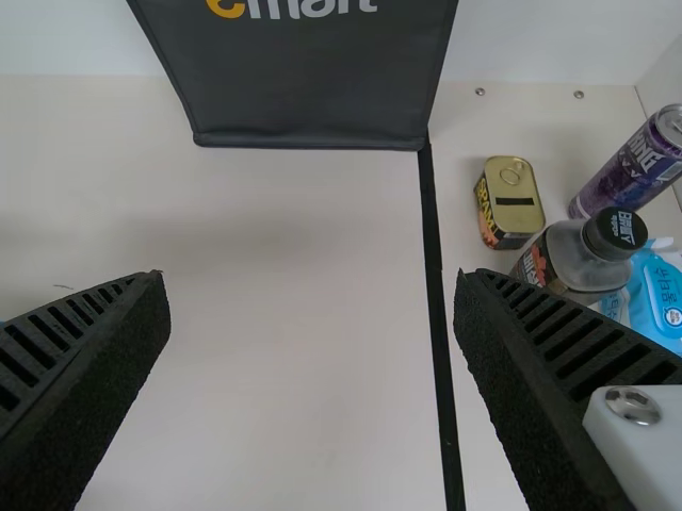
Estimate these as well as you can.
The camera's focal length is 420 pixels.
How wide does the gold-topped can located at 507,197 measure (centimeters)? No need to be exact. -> 7 cm
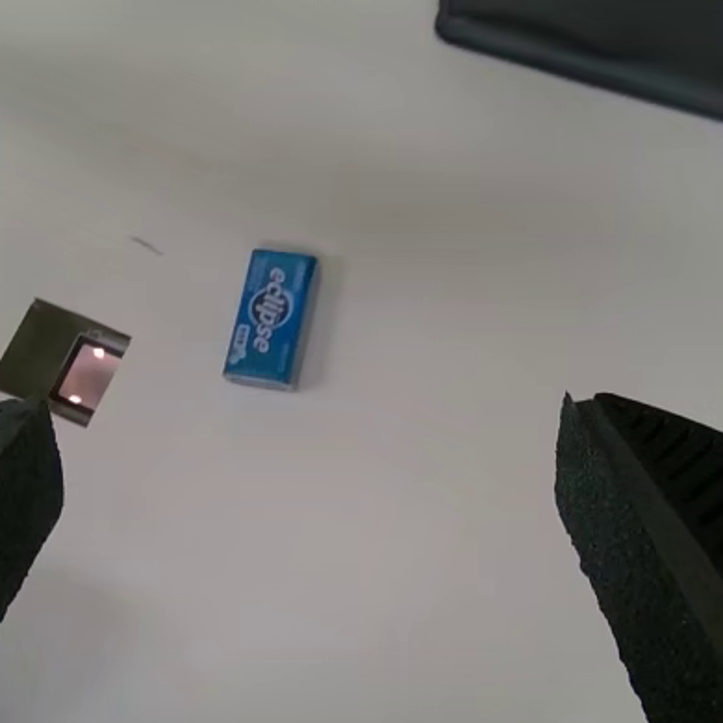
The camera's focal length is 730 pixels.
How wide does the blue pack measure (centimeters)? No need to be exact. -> 4 cm
